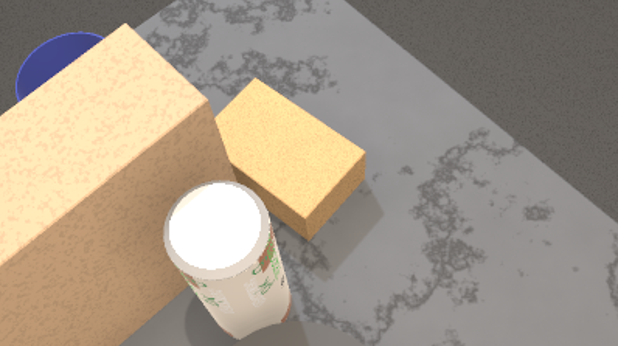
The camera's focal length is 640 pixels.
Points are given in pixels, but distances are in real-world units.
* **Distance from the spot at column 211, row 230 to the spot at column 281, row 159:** 13 cm
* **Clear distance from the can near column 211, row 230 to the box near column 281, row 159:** 3 cm
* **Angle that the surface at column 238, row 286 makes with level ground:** 90 degrees
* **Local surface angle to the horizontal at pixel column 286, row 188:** 0 degrees
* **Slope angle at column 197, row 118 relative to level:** 89 degrees
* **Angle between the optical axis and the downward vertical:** 28 degrees
